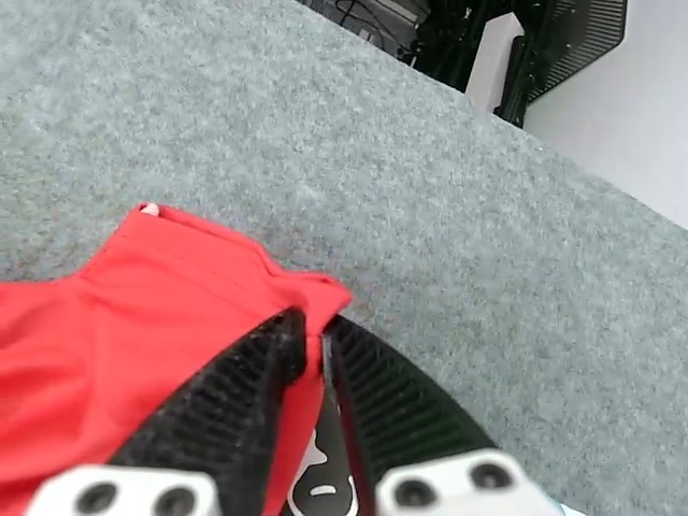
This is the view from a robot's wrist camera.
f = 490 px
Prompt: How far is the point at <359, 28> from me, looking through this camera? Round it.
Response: 109 cm.

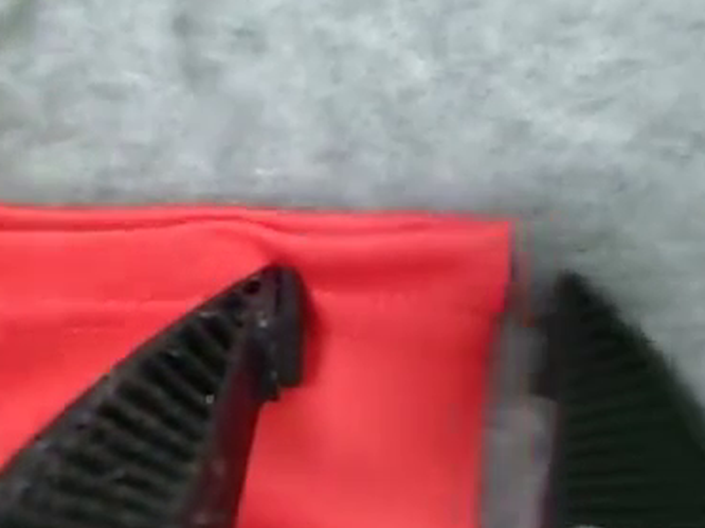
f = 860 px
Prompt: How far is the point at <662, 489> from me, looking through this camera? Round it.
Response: 9 cm.

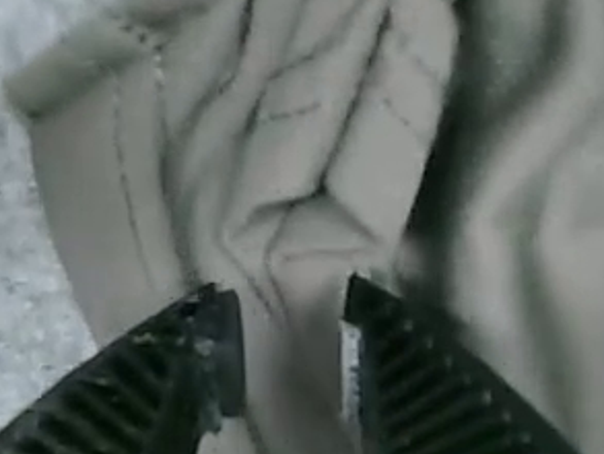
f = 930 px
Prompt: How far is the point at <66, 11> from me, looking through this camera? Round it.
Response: 12 cm.

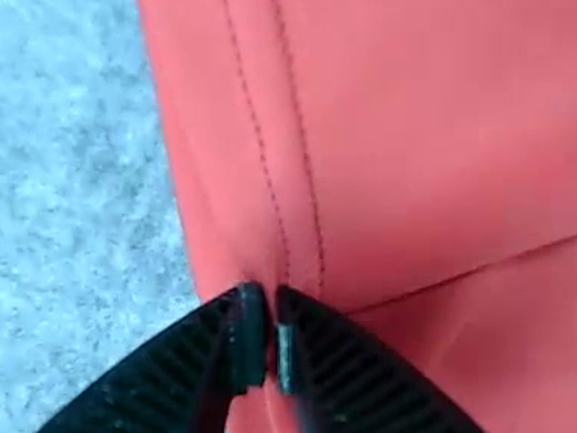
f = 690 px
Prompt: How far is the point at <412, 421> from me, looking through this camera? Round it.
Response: 9 cm.

